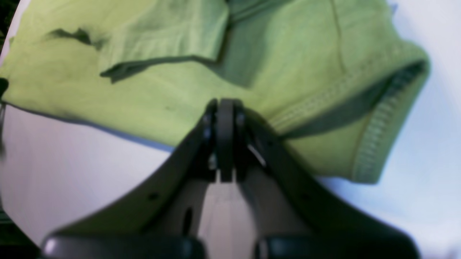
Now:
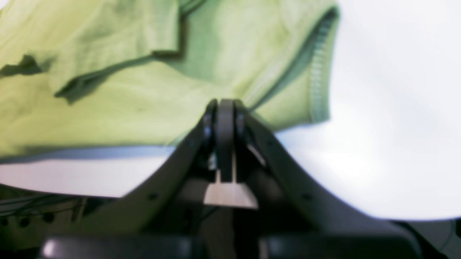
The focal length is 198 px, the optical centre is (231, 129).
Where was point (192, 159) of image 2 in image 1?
on the gripper
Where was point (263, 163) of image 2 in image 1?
on the gripper
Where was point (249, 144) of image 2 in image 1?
on the gripper
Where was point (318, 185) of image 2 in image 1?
on the gripper
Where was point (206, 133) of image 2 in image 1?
on the gripper
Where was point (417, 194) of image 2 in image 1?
out of view
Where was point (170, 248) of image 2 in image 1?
on the gripper
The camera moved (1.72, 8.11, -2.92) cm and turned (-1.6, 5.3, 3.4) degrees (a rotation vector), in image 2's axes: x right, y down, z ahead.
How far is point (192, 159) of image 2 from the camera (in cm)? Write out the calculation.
In image 1: it moves with the camera, so can't triangulate
Depth by eye ≈ 7.5 cm
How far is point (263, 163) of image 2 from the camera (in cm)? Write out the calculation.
In image 1: it moves with the camera, so can't triangulate
Depth by eye ≈ 7.7 cm
